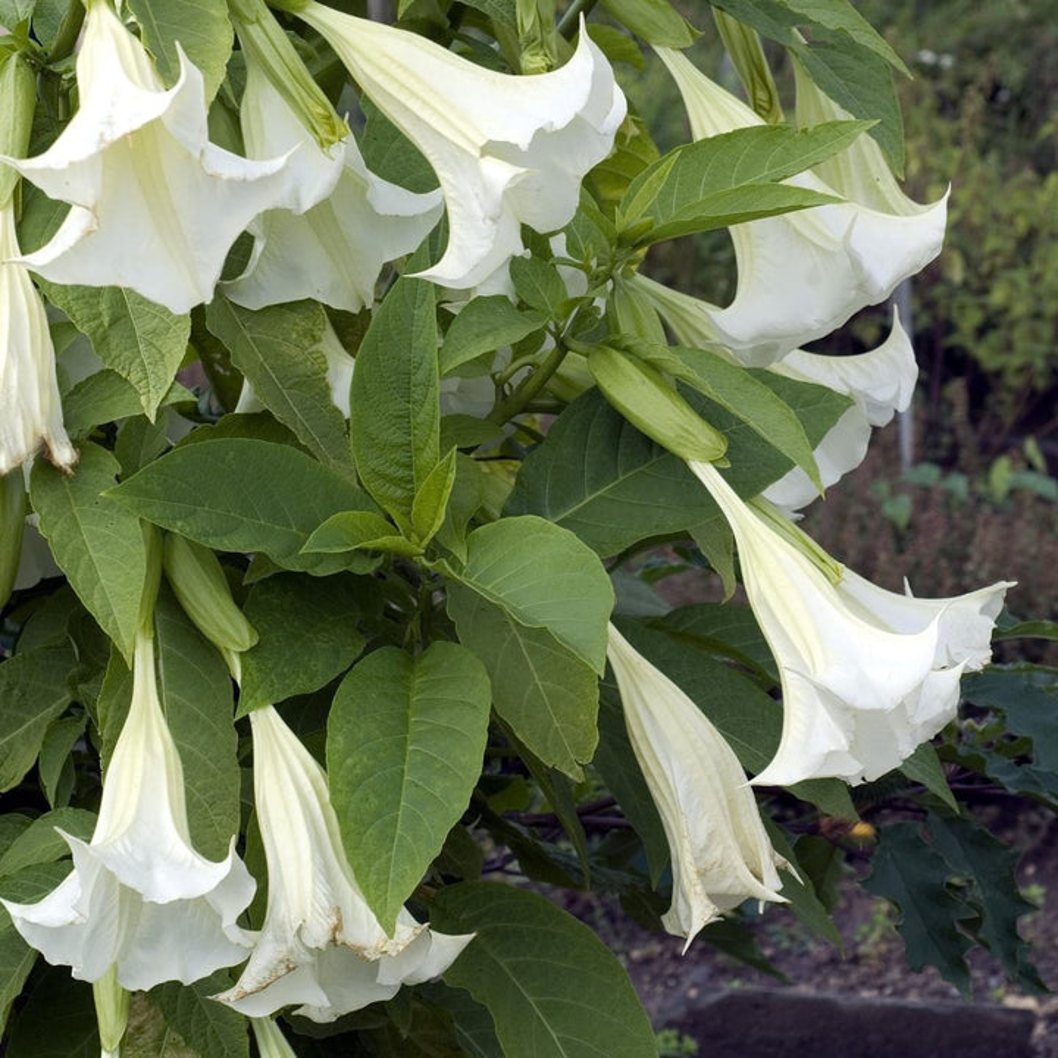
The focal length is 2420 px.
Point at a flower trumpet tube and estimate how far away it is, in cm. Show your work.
Pixel: (850, 650)
Edges: (691, 462), (926, 738)
Span in pixels = sqrt((926 - 691)^2 + (738 - 462)^2) = 362 px
Real span: about 20.3 cm
Distance = focal length * real span / span in pixels = 2420 * 20.3 / 362 = 135.7 cm
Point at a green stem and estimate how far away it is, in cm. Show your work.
Pixel: (529, 387)
Edges: (494, 422), (566, 346)
Span in pixels = sqrt((566 - 494)^2 + (422 - 346)^2) = 105 px
Real span: about 6.6 cm
Distance = focal length * real span / span in pixels = 2420 * 6.6 / 105 = 152.1 cm
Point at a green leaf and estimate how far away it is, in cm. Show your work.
Pixel: (404, 763)
Edges: (384, 927), (431, 645)
Span in pixels = sqrt((431 - 384)^2 + (927 - 645)^2) = 286 px
Real span: about 15.6 cm
Distance = focal length * real span / span in pixels = 2420 * 15.6 / 286 = 132.0 cm
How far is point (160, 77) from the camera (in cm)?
129.1
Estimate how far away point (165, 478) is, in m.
1.32
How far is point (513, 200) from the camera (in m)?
1.31
